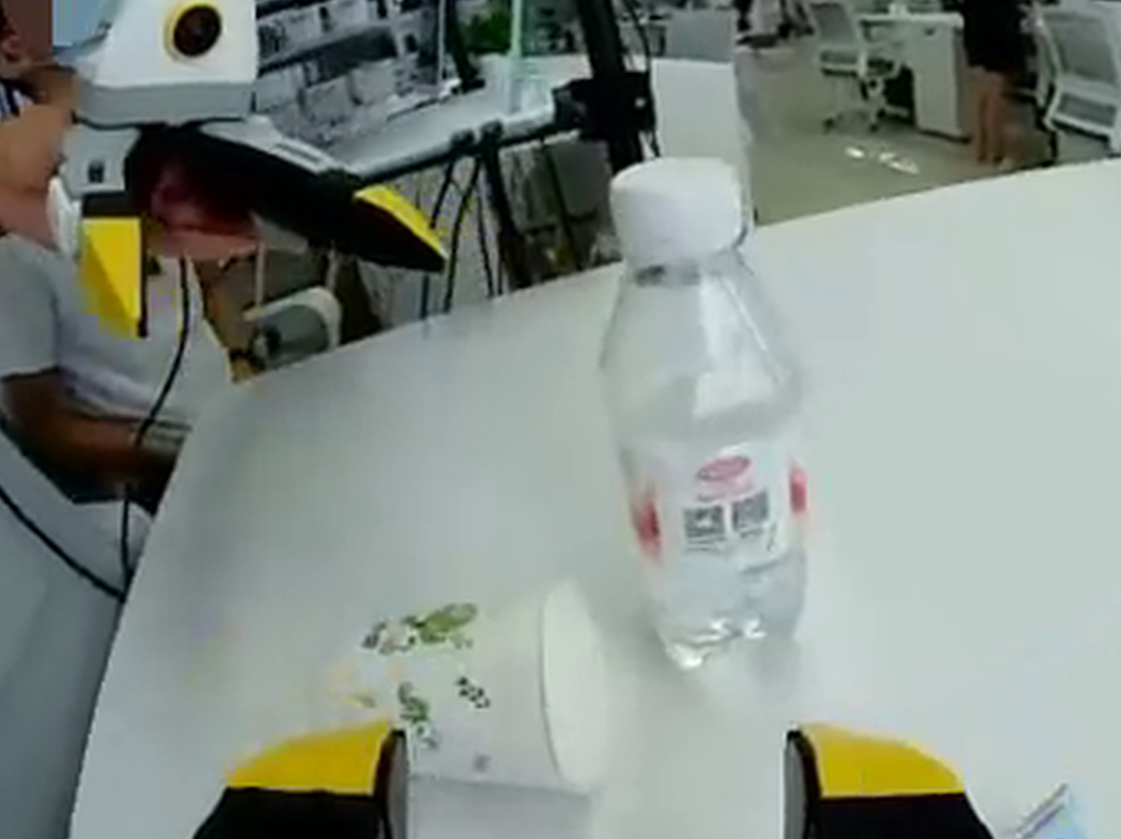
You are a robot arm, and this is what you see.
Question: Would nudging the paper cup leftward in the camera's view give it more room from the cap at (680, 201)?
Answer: yes

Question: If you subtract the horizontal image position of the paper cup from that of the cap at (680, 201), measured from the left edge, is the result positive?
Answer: yes

